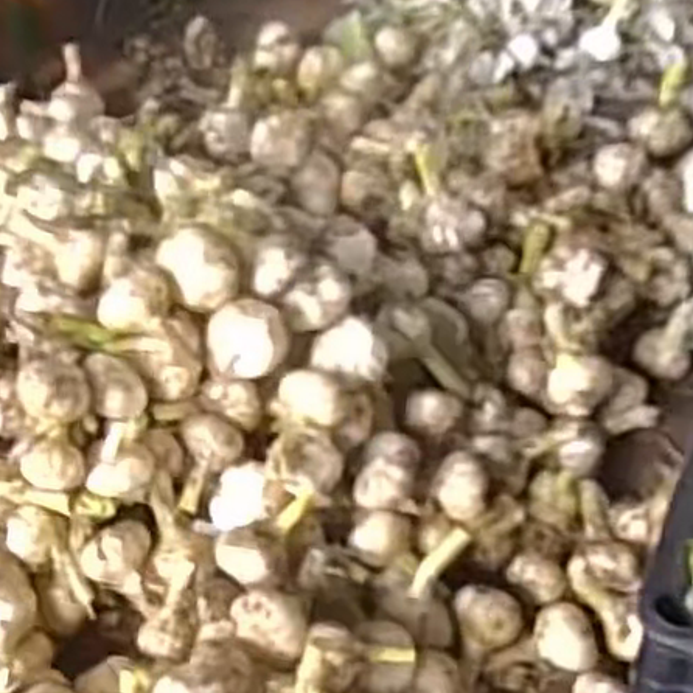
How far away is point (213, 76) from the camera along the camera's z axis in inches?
53.77

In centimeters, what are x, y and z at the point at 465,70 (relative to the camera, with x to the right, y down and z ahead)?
(13.3, -31.8, 132.9)

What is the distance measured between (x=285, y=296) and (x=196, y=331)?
0.240 feet

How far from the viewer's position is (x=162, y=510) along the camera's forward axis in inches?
30.57

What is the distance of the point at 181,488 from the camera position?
78.5 cm

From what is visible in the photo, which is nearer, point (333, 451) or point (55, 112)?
point (333, 451)

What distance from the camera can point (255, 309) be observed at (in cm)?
78.6

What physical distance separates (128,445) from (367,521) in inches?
7.57

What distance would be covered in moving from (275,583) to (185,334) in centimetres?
19.5

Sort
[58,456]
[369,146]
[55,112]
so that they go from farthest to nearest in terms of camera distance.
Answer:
[55,112] → [369,146] → [58,456]

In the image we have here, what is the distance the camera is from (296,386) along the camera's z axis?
78.3 centimetres

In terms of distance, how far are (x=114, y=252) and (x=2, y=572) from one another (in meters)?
0.263

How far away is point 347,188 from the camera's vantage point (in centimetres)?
101.3

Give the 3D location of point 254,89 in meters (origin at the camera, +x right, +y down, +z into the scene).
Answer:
(-0.118, -0.310, 1.340)

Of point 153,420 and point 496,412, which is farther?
point 496,412

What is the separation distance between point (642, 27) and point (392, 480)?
861 mm

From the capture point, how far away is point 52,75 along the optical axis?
126.4 centimetres

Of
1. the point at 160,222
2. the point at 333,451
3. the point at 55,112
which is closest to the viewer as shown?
the point at 333,451

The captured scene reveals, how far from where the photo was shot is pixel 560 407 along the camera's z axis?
900 mm

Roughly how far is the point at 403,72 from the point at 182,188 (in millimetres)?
534

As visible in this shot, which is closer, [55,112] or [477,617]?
[477,617]

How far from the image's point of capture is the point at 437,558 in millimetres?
780

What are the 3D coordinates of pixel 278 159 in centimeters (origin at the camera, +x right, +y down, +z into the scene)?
(-7.1, -18.4, 109.1)
